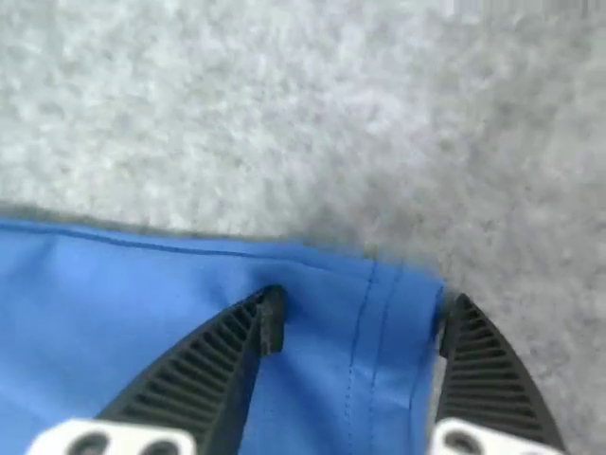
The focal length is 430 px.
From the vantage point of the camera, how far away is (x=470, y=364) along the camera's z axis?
9.6 cm

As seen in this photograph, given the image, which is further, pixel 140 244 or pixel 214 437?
pixel 140 244

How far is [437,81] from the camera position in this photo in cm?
11.7

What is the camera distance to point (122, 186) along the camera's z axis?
0.422 ft

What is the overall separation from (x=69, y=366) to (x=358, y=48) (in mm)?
130

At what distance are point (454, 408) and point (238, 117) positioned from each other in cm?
9.2

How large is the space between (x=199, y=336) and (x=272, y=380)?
4.0 centimetres

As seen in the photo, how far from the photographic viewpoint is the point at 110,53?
0.121 metres

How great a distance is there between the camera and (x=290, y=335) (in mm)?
131

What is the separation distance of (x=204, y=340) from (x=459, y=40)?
0.102 m

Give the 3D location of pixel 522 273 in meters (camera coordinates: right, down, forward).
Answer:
(0.062, 0.013, 0.126)

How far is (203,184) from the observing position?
0.418 feet

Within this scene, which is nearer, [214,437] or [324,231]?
[214,437]

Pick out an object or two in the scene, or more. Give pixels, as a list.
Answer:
- blue shirt (190, 323)

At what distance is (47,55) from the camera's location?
0.122 meters

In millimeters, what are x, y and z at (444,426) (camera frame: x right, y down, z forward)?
(23, 35, 76)

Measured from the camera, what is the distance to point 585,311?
12.7 centimetres
